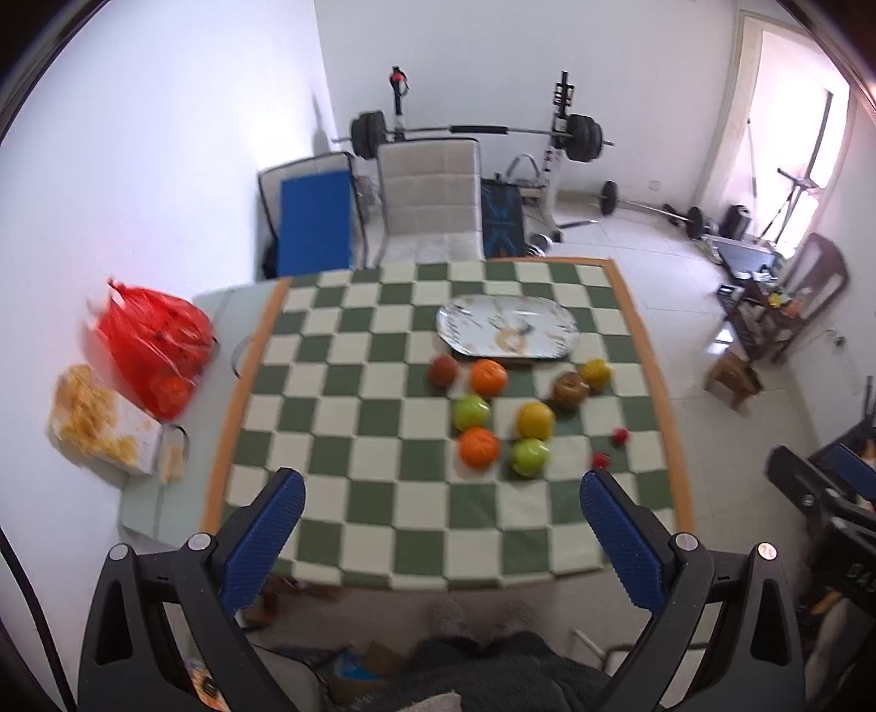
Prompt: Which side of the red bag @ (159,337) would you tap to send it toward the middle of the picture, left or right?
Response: left

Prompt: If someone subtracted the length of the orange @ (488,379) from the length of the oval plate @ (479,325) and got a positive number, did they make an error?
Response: no

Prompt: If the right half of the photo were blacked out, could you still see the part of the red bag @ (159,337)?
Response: yes

